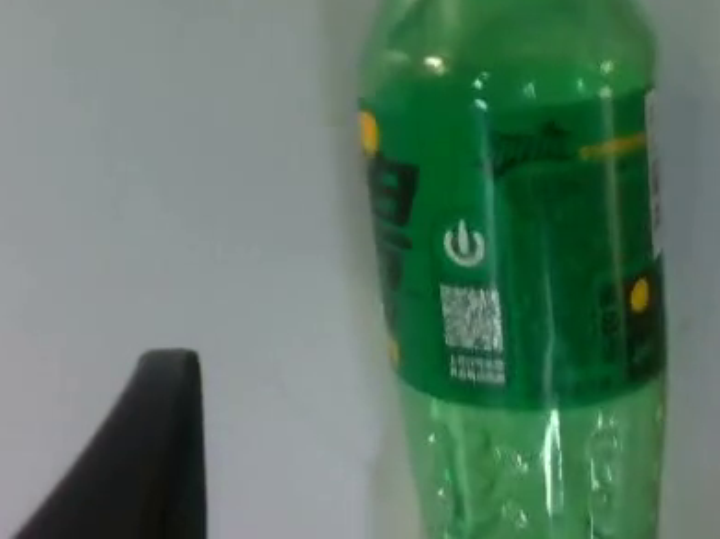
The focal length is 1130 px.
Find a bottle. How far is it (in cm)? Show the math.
Location: (509, 65)
Endpoints: (362, 106), (653, 95)
Span in the image = √((653 − 362)² + (106 − 95)²) = 291 px
Real span ≈ 5.9 cm
Distance from the camera = focal length × real span / span in the image = 1130 × 5.9 / 291 = 22.9 cm
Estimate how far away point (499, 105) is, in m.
0.223
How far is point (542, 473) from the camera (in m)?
0.235
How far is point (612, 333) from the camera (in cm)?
23.1
